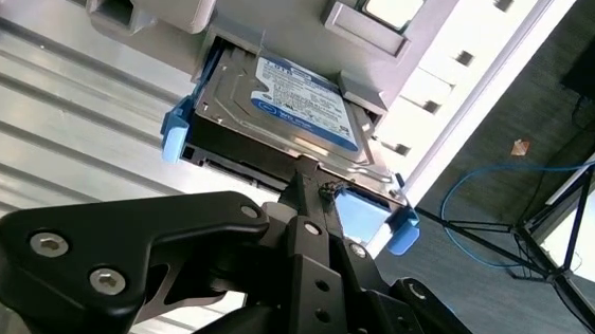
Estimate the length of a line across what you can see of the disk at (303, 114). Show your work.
Actual size ≈ 9.5 cm
Edges: (213, 75), (379, 148)
Size in pixels = √((379 − 213)² + (148 − 75)²) = 181 px
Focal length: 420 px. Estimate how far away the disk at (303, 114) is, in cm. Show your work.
Distance = focal length × actual size ÷ size in pixels = 420 × 9.5 ÷ 181 = 22.0 cm
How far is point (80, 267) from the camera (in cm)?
7.2
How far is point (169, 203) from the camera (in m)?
0.100
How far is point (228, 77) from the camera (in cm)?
20.6
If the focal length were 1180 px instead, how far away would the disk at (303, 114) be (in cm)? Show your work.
Distance = focal length × actual size ÷ size in pixels = 1180 × 9.5 ÷ 181 = 61.9 cm
